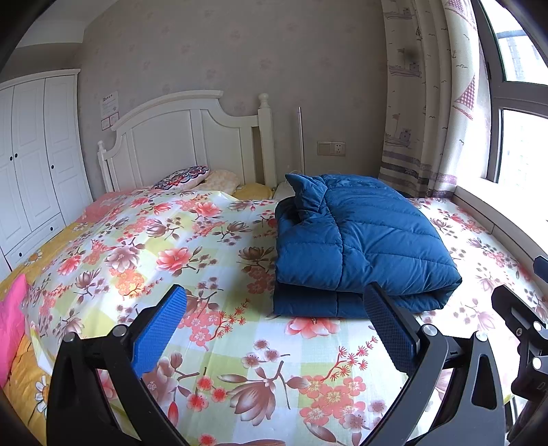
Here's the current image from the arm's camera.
**Question:** quick q: the point at (197, 345) farther from cam than the point at (133, 150)? (yes/no)
**Answer:** No

**Question:** Seen from the camera, which is farther off, the point at (352, 363) or the point at (167, 169)? Tell me briefly.
**Answer:** The point at (167, 169), I'd say.

**Question:** depth from camera for the point at (390, 227)
Give it in cm. Tell me briefly.
**Answer:** Maybe 28 cm.

**Question:** is the point at (195, 353) nearer to camera compared to the point at (309, 395)
(yes/no)
**Answer:** No

